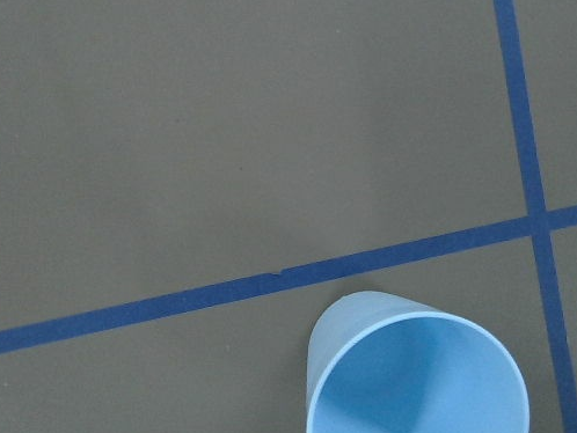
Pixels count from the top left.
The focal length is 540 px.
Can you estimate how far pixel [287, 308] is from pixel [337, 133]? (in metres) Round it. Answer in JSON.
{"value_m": 0.09}
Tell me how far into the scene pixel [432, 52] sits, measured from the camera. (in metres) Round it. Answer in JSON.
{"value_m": 0.25}
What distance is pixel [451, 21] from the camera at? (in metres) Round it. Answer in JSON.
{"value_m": 0.25}
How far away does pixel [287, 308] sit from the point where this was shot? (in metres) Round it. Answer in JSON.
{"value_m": 0.26}
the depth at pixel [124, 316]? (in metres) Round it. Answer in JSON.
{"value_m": 0.25}
